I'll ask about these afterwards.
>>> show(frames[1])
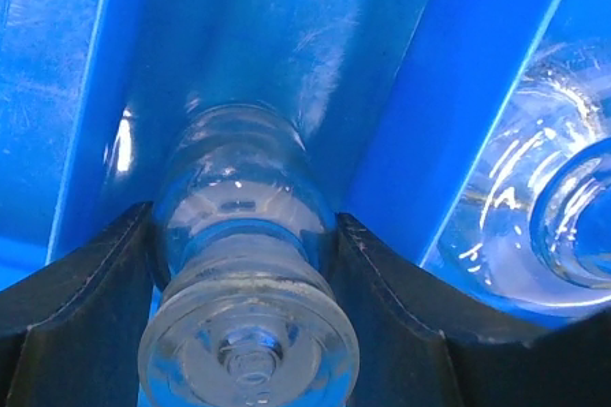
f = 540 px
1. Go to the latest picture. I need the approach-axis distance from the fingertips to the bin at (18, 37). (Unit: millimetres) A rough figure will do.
48
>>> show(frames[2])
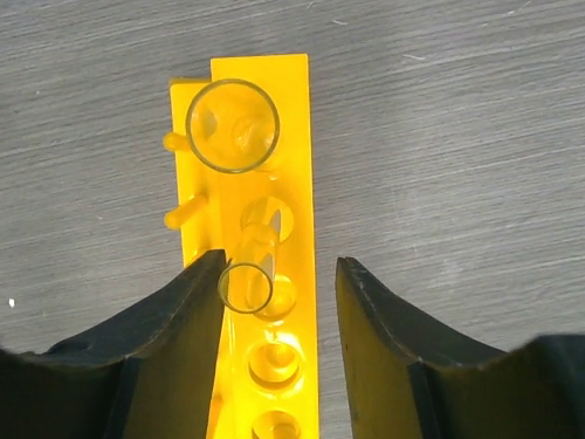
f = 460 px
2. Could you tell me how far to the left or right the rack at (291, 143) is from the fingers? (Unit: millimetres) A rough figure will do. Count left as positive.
-4
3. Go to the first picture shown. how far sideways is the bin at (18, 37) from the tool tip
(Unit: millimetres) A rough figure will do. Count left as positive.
67
